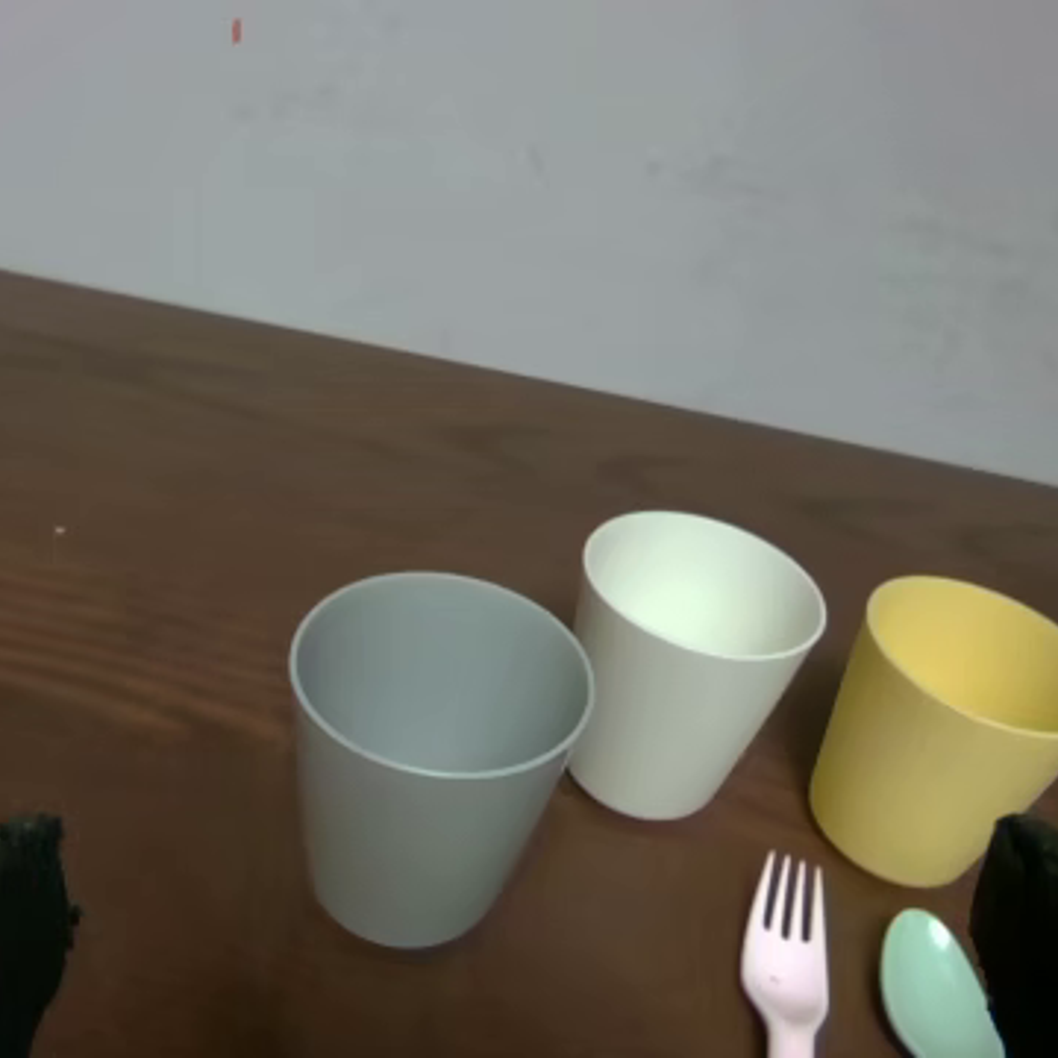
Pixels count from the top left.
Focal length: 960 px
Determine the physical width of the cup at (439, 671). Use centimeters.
Just about 6.5 cm.
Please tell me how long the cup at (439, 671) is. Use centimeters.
That's around 10.1 cm.
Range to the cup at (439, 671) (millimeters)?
Roughly 287 mm.
